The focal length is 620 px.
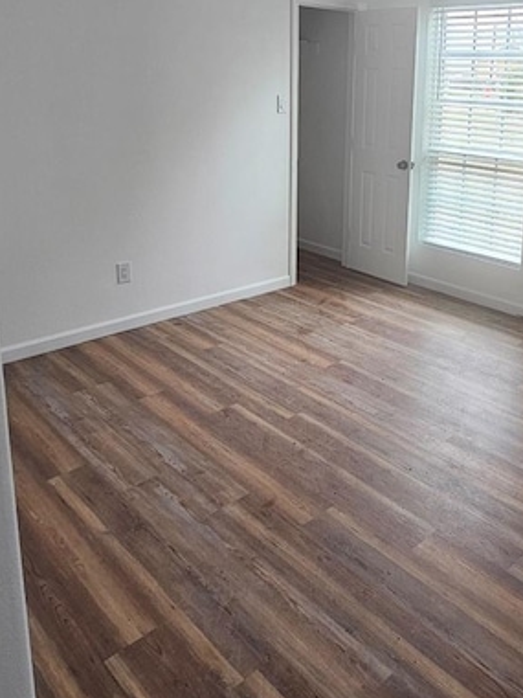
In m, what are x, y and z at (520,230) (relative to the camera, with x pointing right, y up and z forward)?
(1.75, 0.80, 3.92)

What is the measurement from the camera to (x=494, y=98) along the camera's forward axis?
376 centimetres

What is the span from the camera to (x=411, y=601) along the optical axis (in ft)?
6.82

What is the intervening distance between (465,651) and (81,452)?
170cm

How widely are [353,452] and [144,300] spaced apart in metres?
1.93

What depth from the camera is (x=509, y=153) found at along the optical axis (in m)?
3.81

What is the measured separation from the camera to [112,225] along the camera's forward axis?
3.85 metres

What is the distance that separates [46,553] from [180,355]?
153 centimetres

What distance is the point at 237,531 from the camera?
2.42 metres

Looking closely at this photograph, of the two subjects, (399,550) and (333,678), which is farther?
(399,550)

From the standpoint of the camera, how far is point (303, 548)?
232 cm

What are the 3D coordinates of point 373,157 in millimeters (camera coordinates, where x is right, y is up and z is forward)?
(876, 1510, 4598)

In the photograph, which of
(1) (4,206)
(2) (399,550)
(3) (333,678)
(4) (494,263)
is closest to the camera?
(3) (333,678)

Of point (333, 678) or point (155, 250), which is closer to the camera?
point (333, 678)

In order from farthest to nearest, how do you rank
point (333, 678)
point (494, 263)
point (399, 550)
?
point (494, 263) → point (399, 550) → point (333, 678)

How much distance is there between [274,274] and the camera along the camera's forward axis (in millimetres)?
4720

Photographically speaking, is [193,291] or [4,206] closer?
[4,206]

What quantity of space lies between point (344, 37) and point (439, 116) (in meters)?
1.14

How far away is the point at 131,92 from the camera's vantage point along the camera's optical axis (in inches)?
142

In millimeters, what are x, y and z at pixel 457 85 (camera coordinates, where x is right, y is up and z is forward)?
(1389, 1868, 3980)

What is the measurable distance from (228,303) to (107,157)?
1.34m

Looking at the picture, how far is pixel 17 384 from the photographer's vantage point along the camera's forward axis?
350 centimetres

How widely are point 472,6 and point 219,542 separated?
3499 mm
